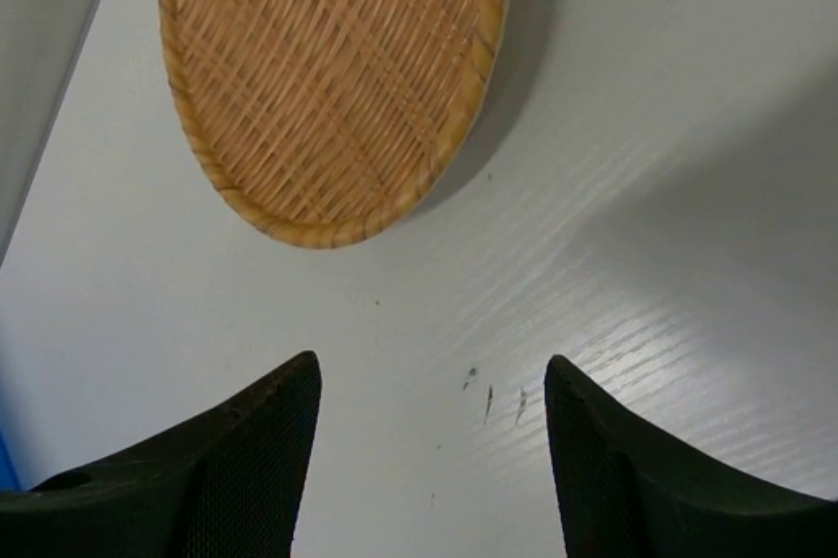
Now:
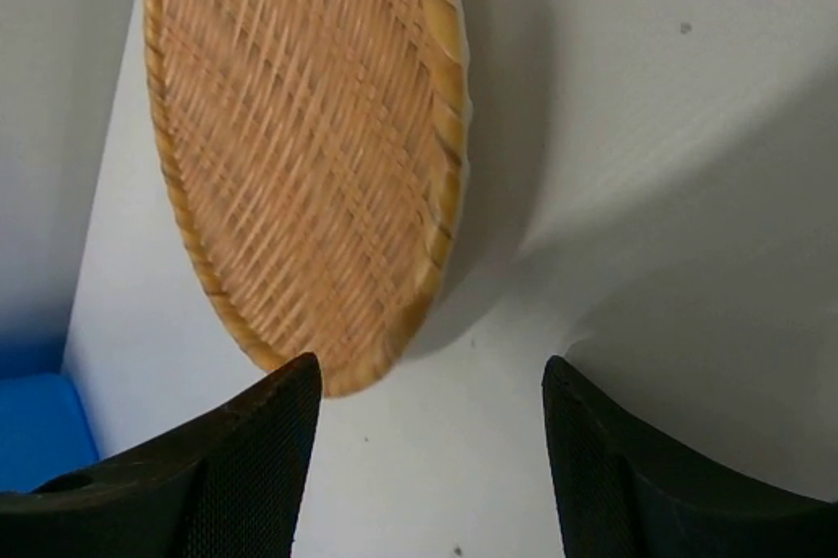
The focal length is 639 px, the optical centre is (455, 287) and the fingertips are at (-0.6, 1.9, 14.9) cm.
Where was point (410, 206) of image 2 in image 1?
[450, 52]
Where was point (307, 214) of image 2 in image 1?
[330, 98]
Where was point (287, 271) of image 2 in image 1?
[308, 152]
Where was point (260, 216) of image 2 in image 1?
[276, 112]
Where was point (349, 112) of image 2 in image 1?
out of view
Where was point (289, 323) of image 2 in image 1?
[312, 195]
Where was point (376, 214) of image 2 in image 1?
[410, 73]
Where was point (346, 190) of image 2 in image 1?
[375, 65]
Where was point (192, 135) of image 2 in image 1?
[203, 51]
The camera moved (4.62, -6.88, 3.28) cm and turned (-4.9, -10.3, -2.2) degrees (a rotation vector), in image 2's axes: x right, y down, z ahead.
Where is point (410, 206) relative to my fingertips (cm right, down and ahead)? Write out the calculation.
In image 1: (450, 52)
Lens distortion: small
Corrected for the turn = (450, 52) rotated by (4.9, 10.3, 2.2) degrees = (579, -15)
Disparity in y = -15 - 206 = -221 px
Pixels from centre = -15 - 287 = -302 px
Depth = (focal length · move down - pixels from centre · move ahead) / disparity = (639 · (-6.88) - (-302) · 3.28) / (-221) = (-4396.32 - (-990.56)) / (-221) = -3405.76 / (-221) = 15.4 cm
Right of the camera = (x - centre x) · depth / focal length = (410 - 455) · 15.4 / 639 = -1.1 cm
Down from the camera = (y - centre y) · depth / focal length = (206 - 287) · 15.4 / 639 = -2.0 cm
Offset = (right, down, depth) - fingertips = (-1.1, -2.0, 15.4) - (-0.6, 1.9, 14.9) = (-0.5, -3.9, 0.5) cm
Would closing now pinch that exact spot? no
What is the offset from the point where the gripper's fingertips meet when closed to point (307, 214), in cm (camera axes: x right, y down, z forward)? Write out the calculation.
In image 1: (330, 98)
Lens distortion: small
Corrected for the turn = (330, 98) rotated by (4.9, 10.3, 2.2) degrees = (453, 38)
Disparity in y = 38 - 214 = -176 px
Pixels from centre = 38 - 287 = -249 px
Depth = (focal length · move down - pixels from centre · move ahead) / disparity = (639 · (-6.88) - (-249) · 3.28) / (-176) = (-4396.32 - (-816.72)) / (-176) = -3579.6 / (-176) = 20.3 cm
Right of the camera = (x - centre x) · depth / focal length = (307 - 455) · 20.3 / 639 = -4.7 cm
Down from the camera = (y - centre y) · depth / focal length = (214 - 287) · 20.3 / 639 = -2.3 cm
Offset = (right, down, depth) - fingertips = (-4.7, -2.3, 20.3) - (-0.6, 1.9, 14.9) = (-4.1, -4.2, 5.4) cm
Would closing now pinch that exact spot? no
